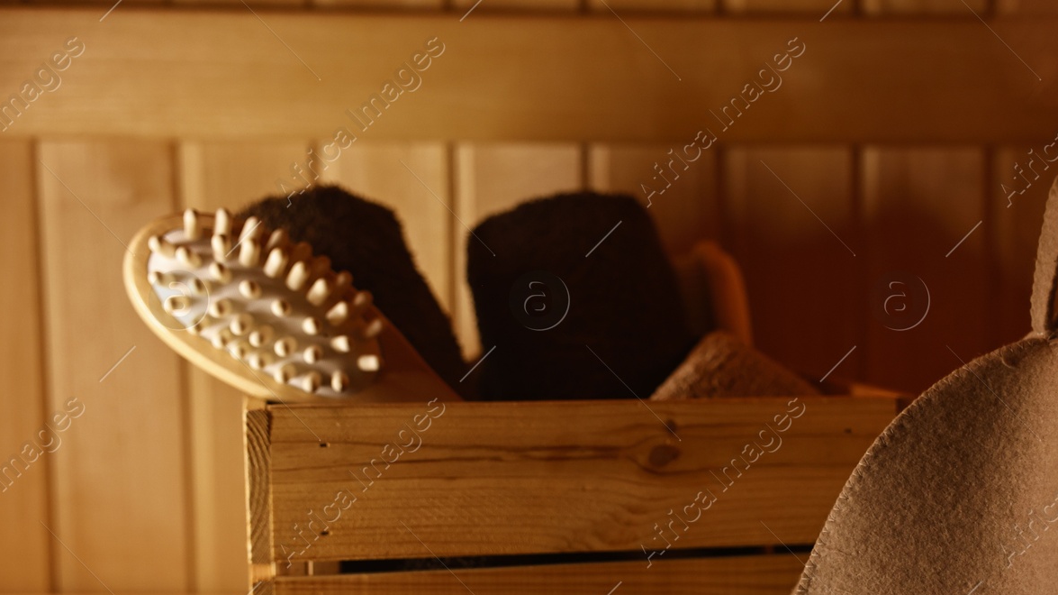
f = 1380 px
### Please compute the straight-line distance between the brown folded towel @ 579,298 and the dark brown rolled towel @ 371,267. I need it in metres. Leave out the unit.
0.132

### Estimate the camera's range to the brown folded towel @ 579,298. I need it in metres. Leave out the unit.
0.880

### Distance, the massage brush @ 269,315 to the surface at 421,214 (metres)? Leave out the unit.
0.377

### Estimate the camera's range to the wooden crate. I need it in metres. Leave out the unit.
0.753

